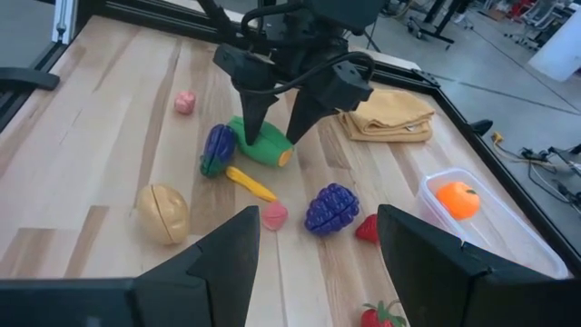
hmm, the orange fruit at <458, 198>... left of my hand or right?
right
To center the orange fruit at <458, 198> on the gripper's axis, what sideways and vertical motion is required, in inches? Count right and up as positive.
[8.4, -4.8]
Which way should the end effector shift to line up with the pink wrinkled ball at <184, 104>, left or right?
left
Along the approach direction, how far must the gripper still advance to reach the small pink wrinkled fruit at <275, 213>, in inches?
7.0
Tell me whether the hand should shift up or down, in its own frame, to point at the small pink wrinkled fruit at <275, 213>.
down
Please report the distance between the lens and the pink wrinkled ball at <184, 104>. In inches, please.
15.2
